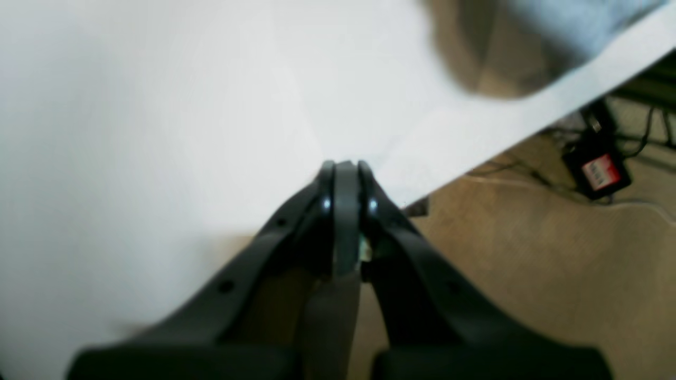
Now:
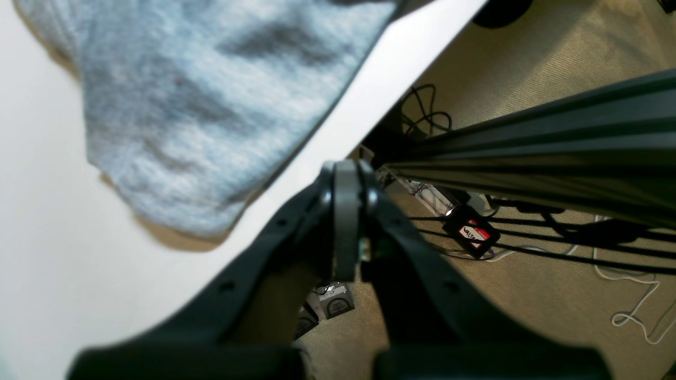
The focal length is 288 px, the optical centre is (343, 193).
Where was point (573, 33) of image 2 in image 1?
out of view
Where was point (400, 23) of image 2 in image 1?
out of view
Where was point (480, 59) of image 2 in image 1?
out of view
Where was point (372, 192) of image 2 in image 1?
on the gripper
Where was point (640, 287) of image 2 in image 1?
out of view
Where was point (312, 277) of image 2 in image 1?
on the gripper
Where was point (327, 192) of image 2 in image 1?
on the gripper
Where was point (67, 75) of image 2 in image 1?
out of view
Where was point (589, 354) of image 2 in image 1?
on the gripper
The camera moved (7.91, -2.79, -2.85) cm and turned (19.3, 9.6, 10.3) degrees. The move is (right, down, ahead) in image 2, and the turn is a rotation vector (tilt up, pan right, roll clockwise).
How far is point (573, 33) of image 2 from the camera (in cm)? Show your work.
Match in image 1: out of view, so can't triangulate
Depth by eye ≈ 88.3 cm
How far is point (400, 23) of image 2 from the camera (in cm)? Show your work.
Match in image 1: out of view, so can't triangulate
Depth by eye ≈ 12.7 cm
